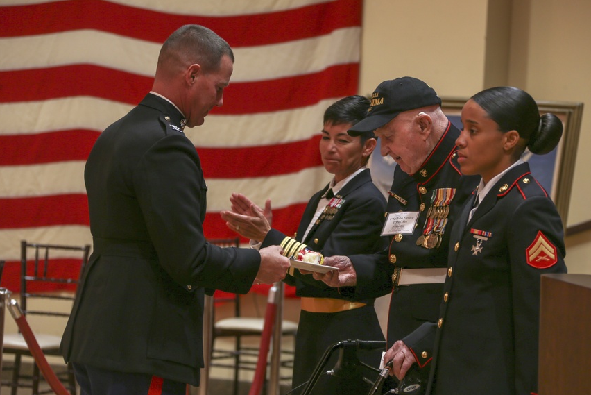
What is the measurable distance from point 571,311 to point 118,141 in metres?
1.96

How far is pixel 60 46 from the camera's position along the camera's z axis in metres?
10.8

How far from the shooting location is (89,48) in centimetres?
1065

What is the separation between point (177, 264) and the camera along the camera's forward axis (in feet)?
11.5

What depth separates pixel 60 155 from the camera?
10727mm

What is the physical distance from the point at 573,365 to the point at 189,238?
5.63 feet

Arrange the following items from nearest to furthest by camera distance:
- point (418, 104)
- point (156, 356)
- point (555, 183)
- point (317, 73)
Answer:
1. point (156, 356)
2. point (418, 104)
3. point (555, 183)
4. point (317, 73)

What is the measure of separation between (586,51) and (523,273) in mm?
5981

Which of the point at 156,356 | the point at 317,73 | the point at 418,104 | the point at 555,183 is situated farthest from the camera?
the point at 317,73

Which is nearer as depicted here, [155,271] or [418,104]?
[155,271]

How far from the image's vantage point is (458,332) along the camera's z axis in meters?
3.57

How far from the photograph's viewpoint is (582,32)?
9.09 metres

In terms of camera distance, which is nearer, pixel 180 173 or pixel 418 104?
pixel 180 173

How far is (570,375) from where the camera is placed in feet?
6.32

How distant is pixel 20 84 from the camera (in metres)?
10.9

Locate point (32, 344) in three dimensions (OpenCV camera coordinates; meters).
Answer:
(-1.13, 0.63, 6.30)

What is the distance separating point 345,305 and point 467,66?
4284mm

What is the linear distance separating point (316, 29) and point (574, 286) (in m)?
8.42

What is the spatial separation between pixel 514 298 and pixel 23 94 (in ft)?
26.4

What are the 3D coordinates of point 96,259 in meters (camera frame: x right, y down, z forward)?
(-0.51, 0.16, 3.71)

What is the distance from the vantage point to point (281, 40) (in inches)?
408

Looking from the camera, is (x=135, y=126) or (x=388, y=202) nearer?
(x=135, y=126)

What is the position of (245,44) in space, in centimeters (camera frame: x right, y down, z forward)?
(-36, -110, 1050)
